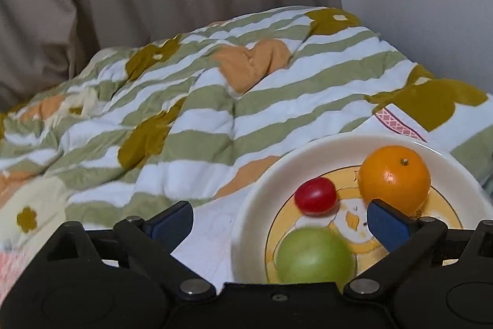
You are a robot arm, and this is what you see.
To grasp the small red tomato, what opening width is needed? approx. 3.3 cm
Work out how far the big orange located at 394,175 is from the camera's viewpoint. approx. 19.6 cm
